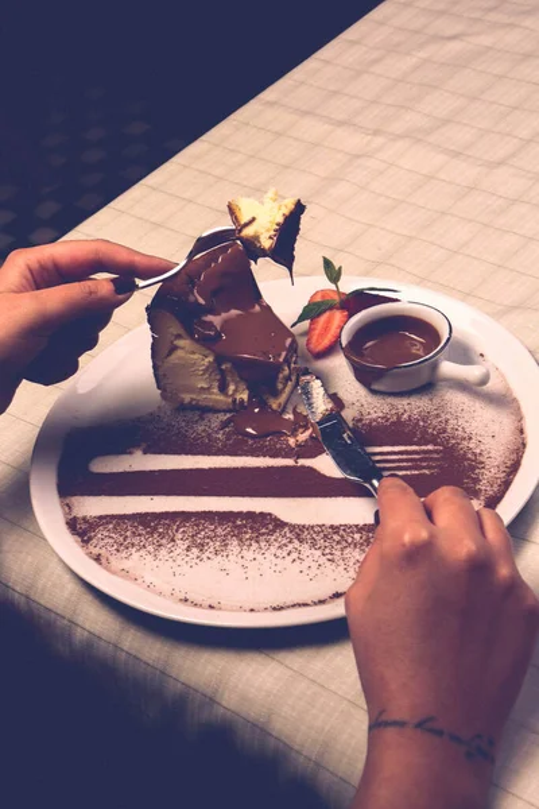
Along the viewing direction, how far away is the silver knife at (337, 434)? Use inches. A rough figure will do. 32 in
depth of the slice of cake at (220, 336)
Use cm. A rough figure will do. 85 cm
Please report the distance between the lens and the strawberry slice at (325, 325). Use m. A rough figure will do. 0.88 m
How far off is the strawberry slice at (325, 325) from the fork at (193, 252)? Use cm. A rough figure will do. 9 cm
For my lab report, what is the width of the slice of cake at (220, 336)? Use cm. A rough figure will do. 7 cm
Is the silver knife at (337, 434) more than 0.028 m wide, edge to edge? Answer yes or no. no
